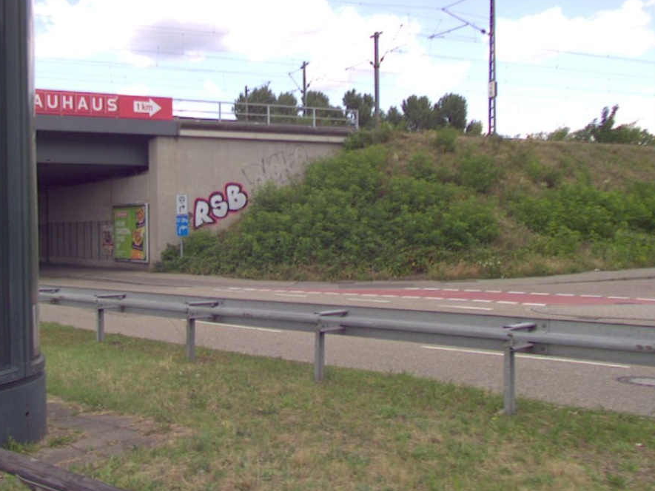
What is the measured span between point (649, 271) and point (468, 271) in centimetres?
713

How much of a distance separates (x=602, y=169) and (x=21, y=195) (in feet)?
142

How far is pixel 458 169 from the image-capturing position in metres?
34.9

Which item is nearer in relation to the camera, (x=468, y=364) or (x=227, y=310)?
(x=227, y=310)

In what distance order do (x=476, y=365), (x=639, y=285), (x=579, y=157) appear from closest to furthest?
(x=476, y=365) → (x=639, y=285) → (x=579, y=157)

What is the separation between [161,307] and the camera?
9.01 m

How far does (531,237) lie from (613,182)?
44.2 feet

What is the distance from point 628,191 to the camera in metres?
40.3

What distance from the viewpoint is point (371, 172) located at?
34.3 m

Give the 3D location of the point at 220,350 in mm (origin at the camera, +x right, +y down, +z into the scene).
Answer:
(-1679, 1585, 11361)

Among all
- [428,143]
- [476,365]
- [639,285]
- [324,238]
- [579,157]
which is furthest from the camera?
[579,157]

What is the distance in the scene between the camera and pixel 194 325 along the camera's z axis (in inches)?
349

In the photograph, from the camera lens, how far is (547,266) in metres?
28.1

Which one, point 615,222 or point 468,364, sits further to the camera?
point 615,222

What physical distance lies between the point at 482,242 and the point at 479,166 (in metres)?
6.00

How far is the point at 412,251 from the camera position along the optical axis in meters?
29.0

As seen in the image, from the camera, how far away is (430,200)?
31.6 m

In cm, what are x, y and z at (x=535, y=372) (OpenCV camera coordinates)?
(255, 154, 966)

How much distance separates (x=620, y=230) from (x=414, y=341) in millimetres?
29175

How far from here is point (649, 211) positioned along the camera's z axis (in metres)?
36.8

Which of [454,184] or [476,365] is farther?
[454,184]

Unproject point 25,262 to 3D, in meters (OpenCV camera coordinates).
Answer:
(-1.96, 0.11, 4.59)

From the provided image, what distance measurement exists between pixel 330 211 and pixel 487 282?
692 centimetres
